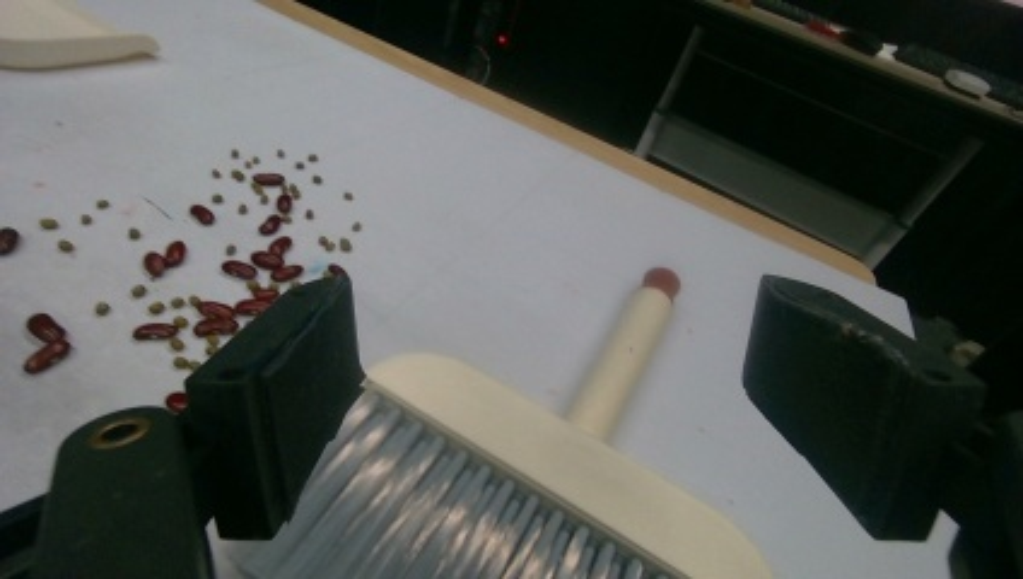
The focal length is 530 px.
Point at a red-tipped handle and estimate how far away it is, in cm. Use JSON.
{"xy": [628, 351], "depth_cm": 27.3}
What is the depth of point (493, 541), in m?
0.181
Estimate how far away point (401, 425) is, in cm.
20.6
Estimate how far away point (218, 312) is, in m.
0.220
